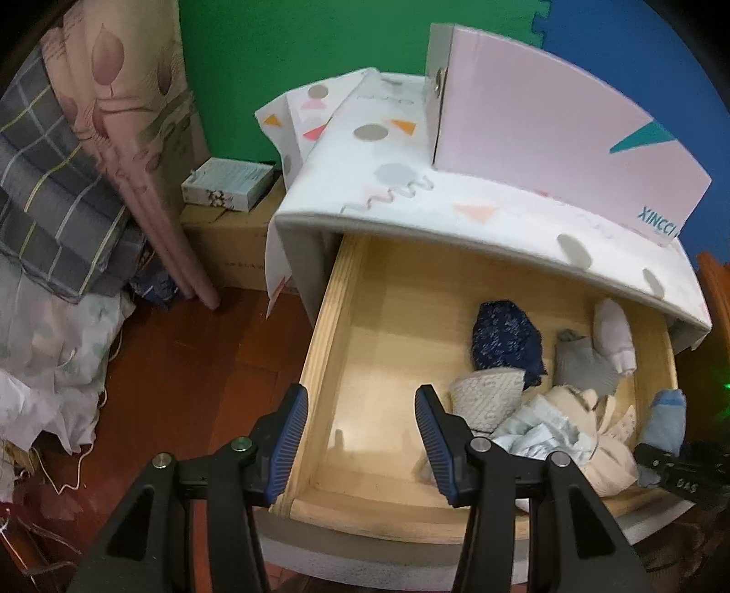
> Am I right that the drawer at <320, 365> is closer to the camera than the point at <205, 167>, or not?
Yes
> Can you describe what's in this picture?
Black robot gripper fingers reach over an open wooden drawer holding several bundled cloth items, beneath a patterned white top with a pale box on it, with a curtain and a reddish floor to the left.
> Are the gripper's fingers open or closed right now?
The gripper is open, with a clear gap between its fingers.
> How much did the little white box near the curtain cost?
I can't tell its price from the photo.
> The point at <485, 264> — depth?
32cm
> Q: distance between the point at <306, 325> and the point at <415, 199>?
50cm
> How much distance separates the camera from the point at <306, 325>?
63cm
